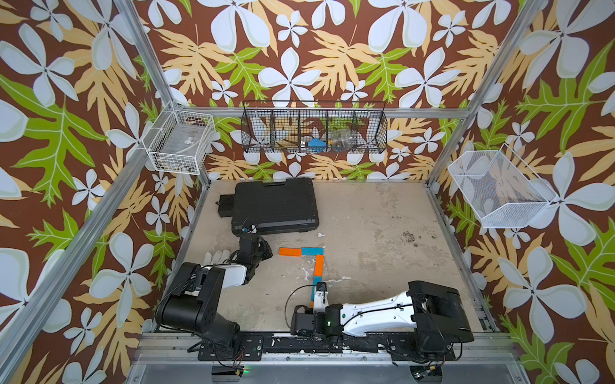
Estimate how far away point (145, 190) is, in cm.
79.7
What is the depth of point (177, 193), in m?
1.006
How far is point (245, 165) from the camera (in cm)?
120.0
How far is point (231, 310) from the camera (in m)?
0.832
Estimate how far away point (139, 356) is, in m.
0.739
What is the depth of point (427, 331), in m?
0.414
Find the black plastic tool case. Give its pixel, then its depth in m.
(255, 208), 1.023 m
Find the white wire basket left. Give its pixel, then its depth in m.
(176, 141), 0.865 m
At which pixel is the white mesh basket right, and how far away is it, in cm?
(502, 193), 80.9 cm
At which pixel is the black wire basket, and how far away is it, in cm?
(286, 126), 98.3 cm
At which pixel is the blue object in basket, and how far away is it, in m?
(318, 145), 0.946 m
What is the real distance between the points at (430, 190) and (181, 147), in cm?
119.9
